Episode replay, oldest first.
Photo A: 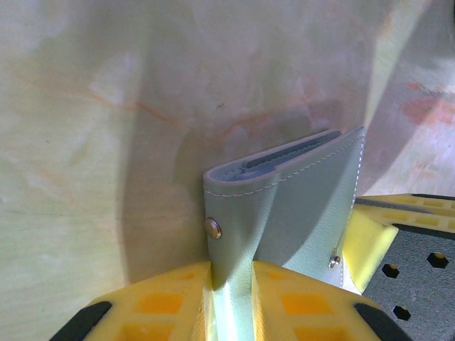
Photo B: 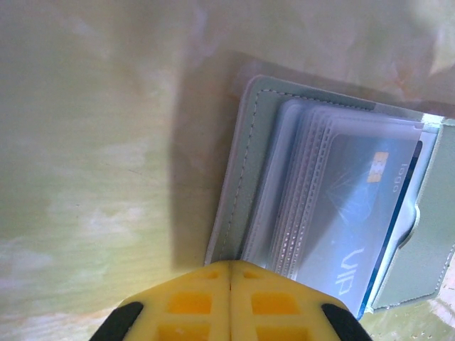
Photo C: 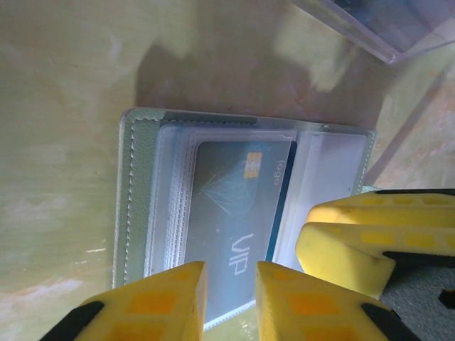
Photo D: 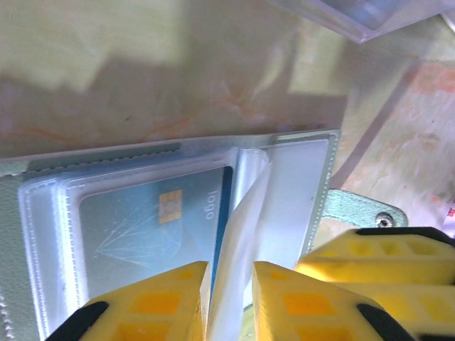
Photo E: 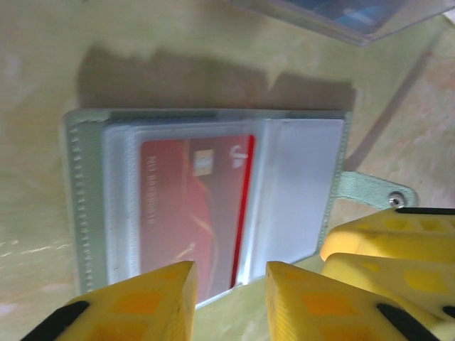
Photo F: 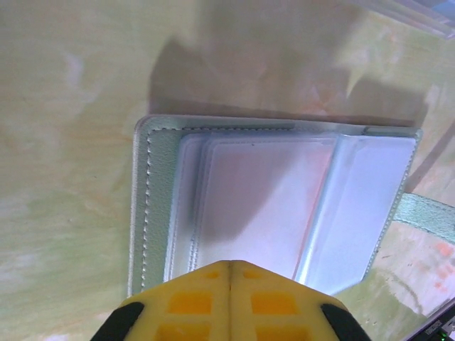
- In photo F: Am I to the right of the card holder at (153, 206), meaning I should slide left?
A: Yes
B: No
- A
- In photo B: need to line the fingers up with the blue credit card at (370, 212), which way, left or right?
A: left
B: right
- B
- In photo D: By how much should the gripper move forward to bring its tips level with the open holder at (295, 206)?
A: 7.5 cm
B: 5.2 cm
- B
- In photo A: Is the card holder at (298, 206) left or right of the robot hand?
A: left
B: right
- B
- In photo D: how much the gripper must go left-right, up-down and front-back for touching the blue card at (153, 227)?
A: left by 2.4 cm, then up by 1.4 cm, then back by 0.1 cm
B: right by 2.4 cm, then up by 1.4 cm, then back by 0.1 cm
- A
